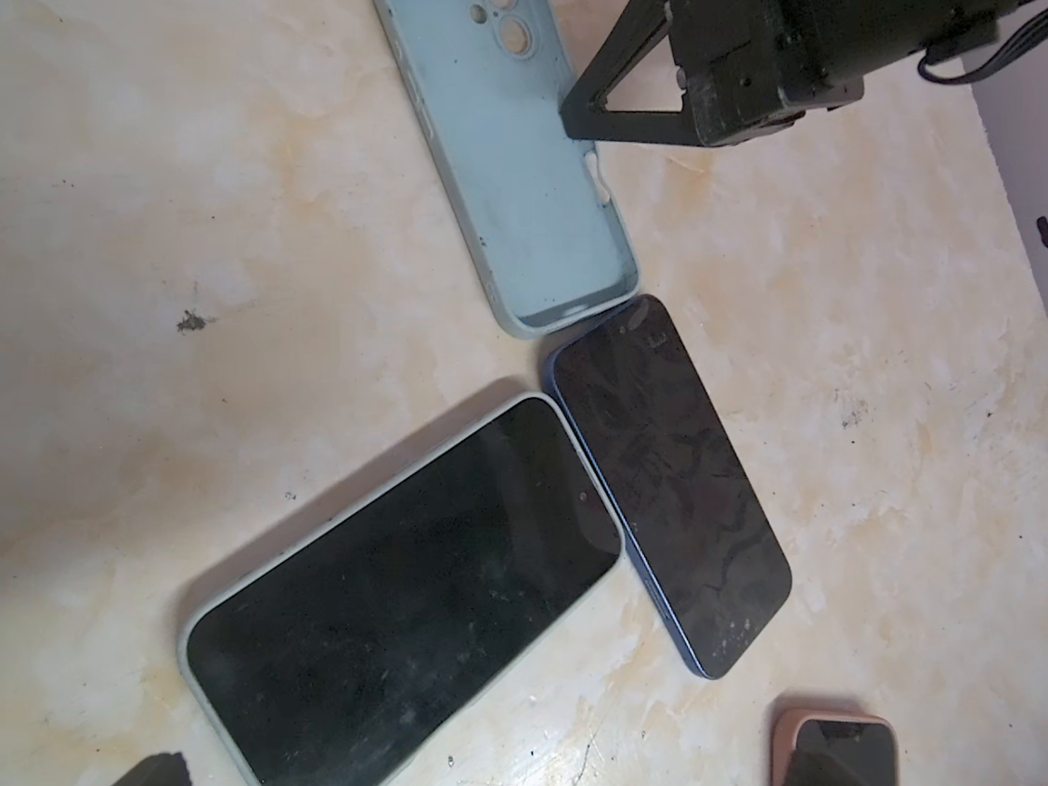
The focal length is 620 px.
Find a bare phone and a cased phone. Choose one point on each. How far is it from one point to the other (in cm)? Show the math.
Bare phone: at (670, 494), depth ≈ 26.3 cm
Cased phone: at (401, 610), depth ≈ 20.4 cm
Offset across the image ≈ 11.1 cm
Depth offset = 26.3 - 20.4 = 5.9 cm
Total distance = sqrt(offset across the image^2 + depth offset^2) = sqrt(11.1^2 + 5.9^2) = 12.6 cm
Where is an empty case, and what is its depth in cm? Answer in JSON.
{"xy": [508, 150], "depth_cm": 26.1}
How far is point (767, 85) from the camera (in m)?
0.187
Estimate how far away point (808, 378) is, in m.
0.331
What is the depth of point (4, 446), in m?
0.169
